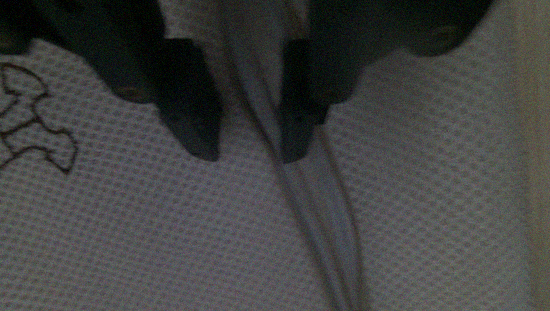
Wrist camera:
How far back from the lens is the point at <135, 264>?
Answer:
About 4.2 inches.
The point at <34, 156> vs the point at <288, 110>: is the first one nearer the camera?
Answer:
no
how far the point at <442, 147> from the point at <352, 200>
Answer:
About 1.3 inches, straight-line.
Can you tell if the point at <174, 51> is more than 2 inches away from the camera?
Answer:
yes
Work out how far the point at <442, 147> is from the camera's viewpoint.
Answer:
It's about 3.5 inches away.
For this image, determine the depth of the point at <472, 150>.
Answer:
3.4 inches.
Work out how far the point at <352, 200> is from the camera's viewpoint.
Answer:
3.8 inches or so.
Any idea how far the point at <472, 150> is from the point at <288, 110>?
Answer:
It's about 2.4 inches.
